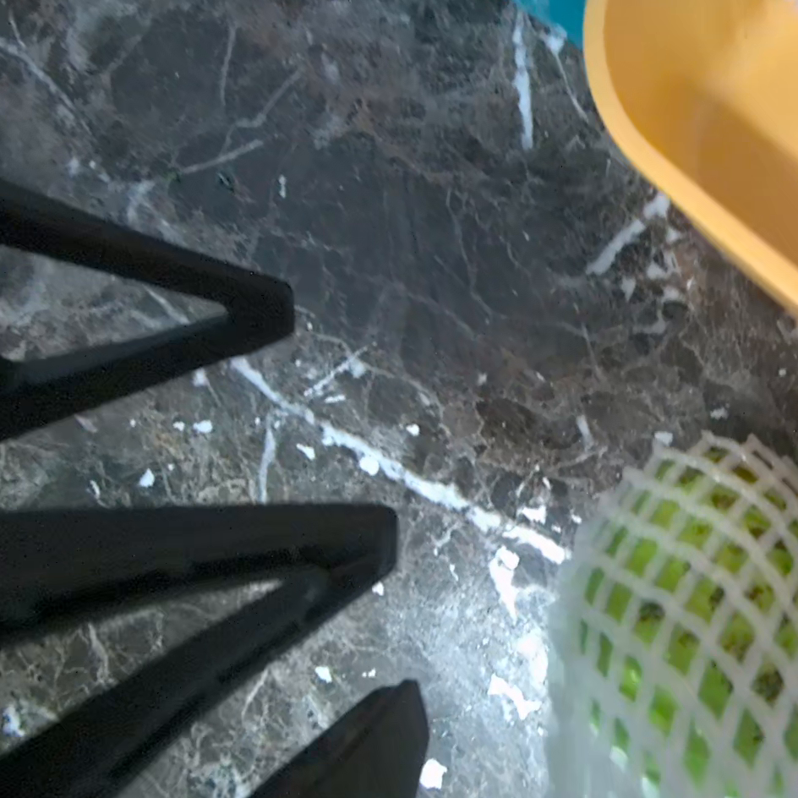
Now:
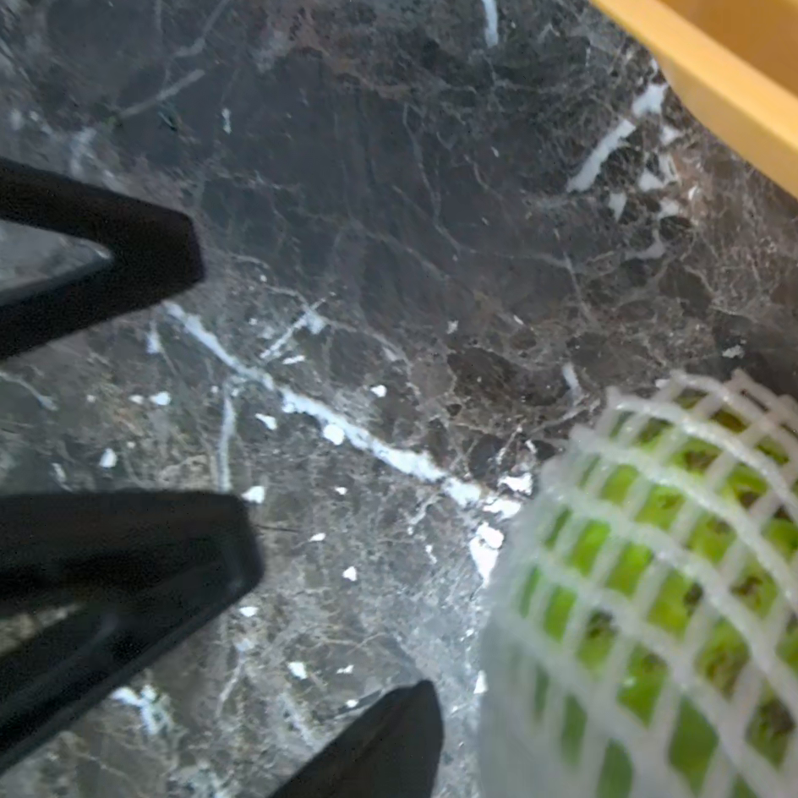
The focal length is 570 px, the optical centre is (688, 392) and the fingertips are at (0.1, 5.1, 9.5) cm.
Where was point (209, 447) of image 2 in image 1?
[248, 472]
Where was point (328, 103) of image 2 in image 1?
[378, 181]
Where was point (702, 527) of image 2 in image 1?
[725, 548]
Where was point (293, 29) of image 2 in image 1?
[350, 115]
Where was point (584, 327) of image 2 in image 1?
[596, 386]
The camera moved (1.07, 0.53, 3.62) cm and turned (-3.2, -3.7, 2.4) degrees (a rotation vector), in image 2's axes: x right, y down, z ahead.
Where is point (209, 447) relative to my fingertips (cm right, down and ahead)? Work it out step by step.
Same point in image 1: (248, 472)
Lens distortion: small
Without the rotation = (248, 472) rotated by (3.2, 3.7, -2.4) degrees = (310, 453)
Parallax in x = 310 - 209 = 101 px
Pixels from centre = 310 - 688 = -378 px
Depth = (focal length * move right - pixels from centre * move ahead) / parallax = (570 * 1.07 - (-378) * 3.62) / 101 = (609.9 - (-1368.36)) / 101 = 1978.26 / 101 = 19.6 cm
Right of the camera = (x - centre x) * depth / focal length = (209 - 688) * 19.6 / 570 = -16.5 cm
Down from the camera = (y - centre y) * depth / focal length = (447 - 392) * 19.6 / 570 = 1.9 cm
From the fingertips = (right, down, depth) - fingertips = (-16.5, 1.9, 19.6) - (0.1, 5.1, 9.5) = (-16.6, -3.2, 10.1) cm
Between the fingers? no
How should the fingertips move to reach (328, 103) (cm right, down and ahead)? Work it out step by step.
Same point in image 1: (378, 181)
Lens distortion: small
Without the rotation = (378, 181) rotated by (3.2, 3.7, -2.4) degrees = (409, 164)
Parallax in x = 409 - 328 = 81 px
Pixels from centre = 409 - 688 = -279 px
Depth = (focal length * move right - pixels from centre * move ahead) / parallax = (570 * 1.07 - (-279) * 3.62) / 81 = (609.9 - (-1009.98)) / 81 = 1619.88 / 81 = 20.0 cm
Right of the camera ~ -12.7 cm
Down from the camera ~ -9.5 cm
From the fingertips = (right, down, depth) - fingertips = (-12.7, -9.5, 20.0) - (0.1, 5.1, 9.5) = (-12.8, -14.6, 10.5) cm
Between the fingers? no
